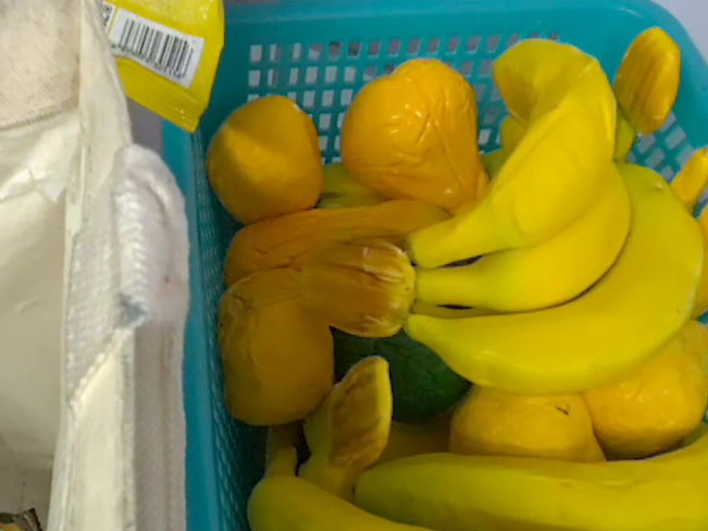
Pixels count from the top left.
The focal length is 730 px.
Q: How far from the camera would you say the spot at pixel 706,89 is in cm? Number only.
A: 40.1
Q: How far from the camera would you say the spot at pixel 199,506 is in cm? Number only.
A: 24.0
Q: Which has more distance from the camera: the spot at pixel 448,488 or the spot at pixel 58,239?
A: spot at pixel 448,488
